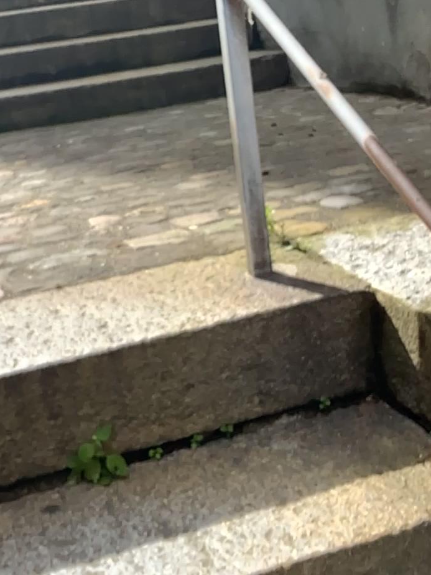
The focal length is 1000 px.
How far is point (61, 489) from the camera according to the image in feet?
4.46

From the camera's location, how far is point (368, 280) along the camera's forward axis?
150 cm

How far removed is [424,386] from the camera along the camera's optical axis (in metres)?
1.40

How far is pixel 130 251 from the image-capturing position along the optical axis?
1790 millimetres

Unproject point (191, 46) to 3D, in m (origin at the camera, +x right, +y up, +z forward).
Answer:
(-0.11, 1.07, 4.39)

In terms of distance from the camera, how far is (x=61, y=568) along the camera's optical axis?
3.89 feet

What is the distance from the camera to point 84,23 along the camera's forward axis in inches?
179

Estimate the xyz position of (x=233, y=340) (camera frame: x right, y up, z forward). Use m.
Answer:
(0.03, -0.07, 1.43)

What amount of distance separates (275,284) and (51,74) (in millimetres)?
2905

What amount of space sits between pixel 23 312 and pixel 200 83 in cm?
276

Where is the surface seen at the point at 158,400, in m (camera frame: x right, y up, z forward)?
(-0.08, -0.16, 1.41)

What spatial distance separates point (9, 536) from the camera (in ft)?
4.15

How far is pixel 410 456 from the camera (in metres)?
1.34

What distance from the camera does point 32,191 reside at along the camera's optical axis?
2.51 metres
